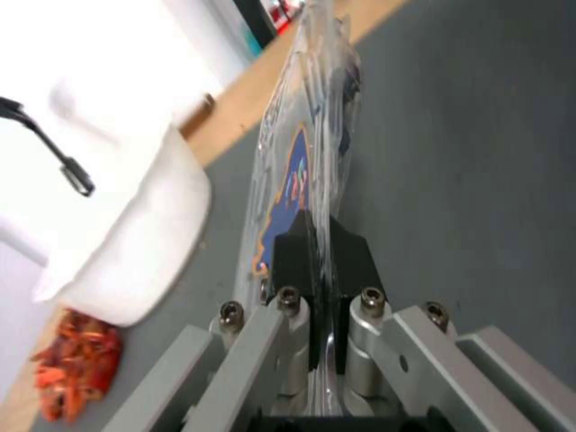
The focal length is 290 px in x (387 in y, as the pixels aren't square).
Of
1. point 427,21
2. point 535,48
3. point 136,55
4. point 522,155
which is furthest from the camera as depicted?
point 136,55

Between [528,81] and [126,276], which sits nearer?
[528,81]

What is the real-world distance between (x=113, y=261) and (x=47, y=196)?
2.640 feet

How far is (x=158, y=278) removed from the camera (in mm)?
323

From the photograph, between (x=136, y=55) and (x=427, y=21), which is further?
(x=136, y=55)

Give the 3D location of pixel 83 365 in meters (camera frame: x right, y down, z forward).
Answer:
(-0.242, 0.130, 0.341)

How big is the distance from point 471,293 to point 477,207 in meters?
0.038

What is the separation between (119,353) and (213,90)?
1.481 feet

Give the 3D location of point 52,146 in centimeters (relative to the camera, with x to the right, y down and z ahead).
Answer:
(-51.4, -11.8, 63.0)

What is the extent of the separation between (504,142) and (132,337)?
0.379 m

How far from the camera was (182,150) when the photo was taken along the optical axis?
1.128 feet

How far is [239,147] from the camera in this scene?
410 mm

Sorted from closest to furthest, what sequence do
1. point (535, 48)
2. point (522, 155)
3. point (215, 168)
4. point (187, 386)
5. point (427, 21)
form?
1. point (187, 386)
2. point (522, 155)
3. point (535, 48)
4. point (427, 21)
5. point (215, 168)

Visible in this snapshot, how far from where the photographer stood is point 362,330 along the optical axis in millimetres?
87

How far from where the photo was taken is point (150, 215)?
0.299 m

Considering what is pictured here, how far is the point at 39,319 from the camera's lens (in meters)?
0.988

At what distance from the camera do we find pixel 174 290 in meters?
0.333

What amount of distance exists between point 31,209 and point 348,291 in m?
1.153

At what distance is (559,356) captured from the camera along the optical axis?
0.355ft

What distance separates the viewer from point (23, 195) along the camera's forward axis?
2.856ft

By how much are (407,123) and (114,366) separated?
351 mm

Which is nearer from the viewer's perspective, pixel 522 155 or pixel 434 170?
pixel 522 155

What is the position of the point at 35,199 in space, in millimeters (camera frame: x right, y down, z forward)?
(-768, -43, 878)
